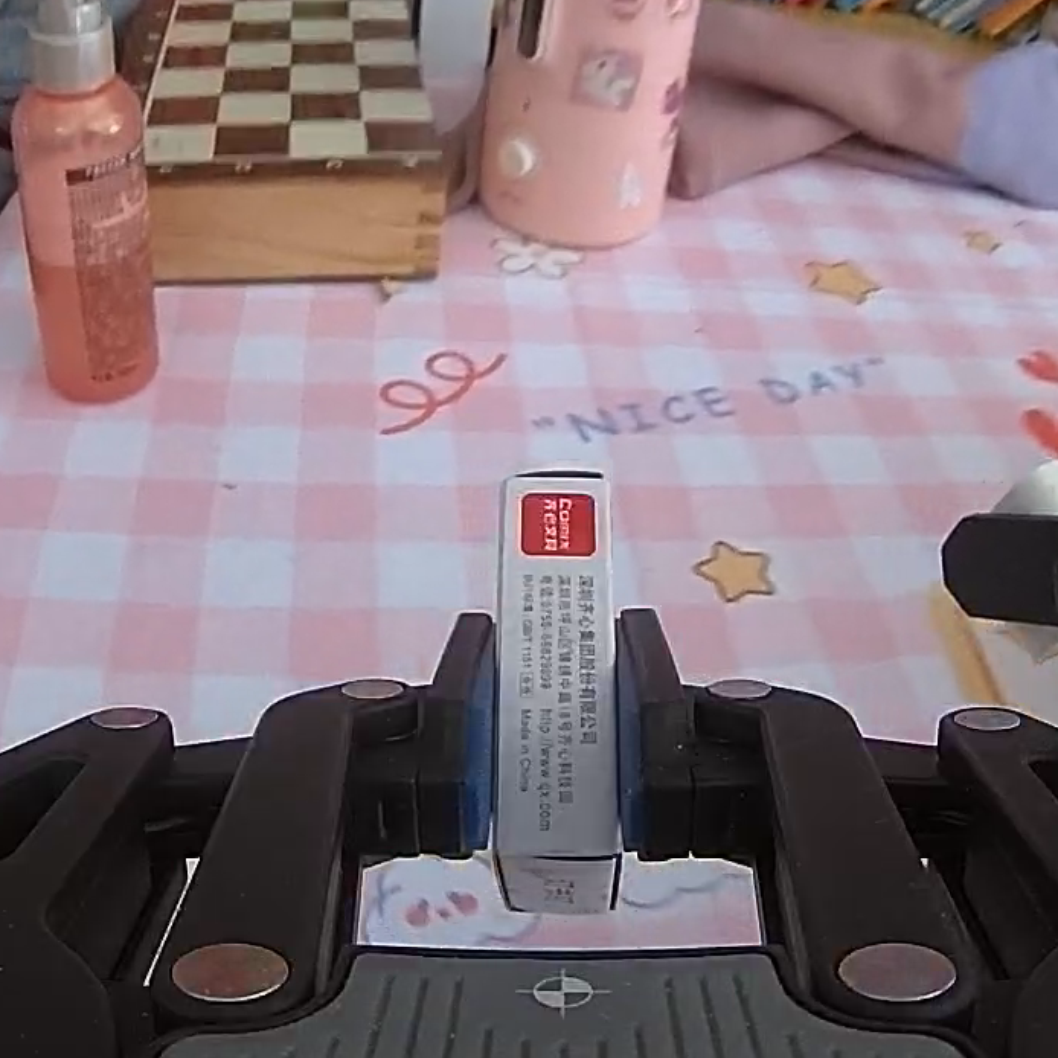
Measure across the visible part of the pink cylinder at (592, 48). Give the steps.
True size ≈ 8.1 cm
Endpoints: (497, 33), (690, 65)
Apparent size = √((690 − 497)² + (65 − 33)²) = 196 px
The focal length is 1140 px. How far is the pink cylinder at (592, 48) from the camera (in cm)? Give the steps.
Distance = focal length × true size ÷ apparent size = 1140 × 8.1 ÷ 196 = 47.1 cm
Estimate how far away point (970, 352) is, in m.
0.480
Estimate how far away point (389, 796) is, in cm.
9.6
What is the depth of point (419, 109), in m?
0.478
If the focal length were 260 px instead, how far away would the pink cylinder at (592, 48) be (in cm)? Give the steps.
Distance = focal length × true size ÷ apparent size = 260 × 8.1 ÷ 196 = 10.7 cm
